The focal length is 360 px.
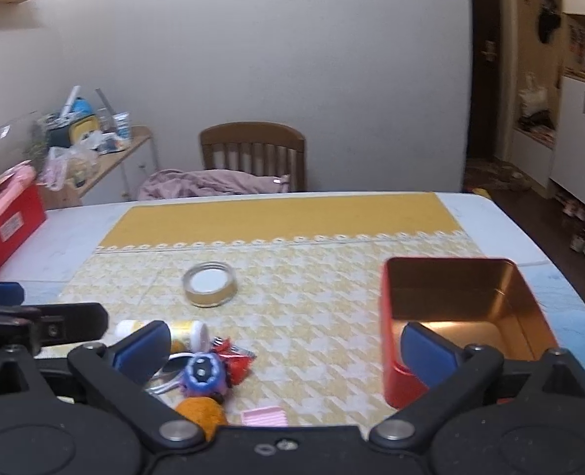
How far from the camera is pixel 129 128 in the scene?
51.78 inches

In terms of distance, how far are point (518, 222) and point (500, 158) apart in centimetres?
109.4

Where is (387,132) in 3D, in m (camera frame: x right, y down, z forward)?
(0.371, -0.412, 1.368)

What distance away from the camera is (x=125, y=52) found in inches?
46.39

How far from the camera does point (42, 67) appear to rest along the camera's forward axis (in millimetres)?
1009

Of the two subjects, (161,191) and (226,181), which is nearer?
(161,191)

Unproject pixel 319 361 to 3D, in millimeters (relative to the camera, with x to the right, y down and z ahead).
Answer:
(30, 138, 392)

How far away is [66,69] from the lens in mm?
1174

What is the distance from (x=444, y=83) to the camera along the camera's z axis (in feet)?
4.146

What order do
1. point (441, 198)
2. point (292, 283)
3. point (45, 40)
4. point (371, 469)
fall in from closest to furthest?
point (371, 469) → point (292, 283) → point (441, 198) → point (45, 40)

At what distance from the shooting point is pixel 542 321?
32.9 centimetres

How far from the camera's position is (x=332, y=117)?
134.1 cm

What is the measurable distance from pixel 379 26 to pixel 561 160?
6.106 feet

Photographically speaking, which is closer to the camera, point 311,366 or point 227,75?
point 311,366

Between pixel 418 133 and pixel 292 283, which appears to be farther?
pixel 418 133

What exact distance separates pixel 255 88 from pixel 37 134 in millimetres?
802

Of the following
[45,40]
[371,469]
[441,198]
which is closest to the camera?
[371,469]

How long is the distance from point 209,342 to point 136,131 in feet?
3.840

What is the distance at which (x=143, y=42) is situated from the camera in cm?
116.5

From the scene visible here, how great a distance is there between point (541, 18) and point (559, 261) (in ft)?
6.924

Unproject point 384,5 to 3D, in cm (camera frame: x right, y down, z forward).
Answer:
(33.7, -84.7, 112.1)

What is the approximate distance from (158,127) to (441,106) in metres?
1.125

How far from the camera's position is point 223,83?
49.96 inches
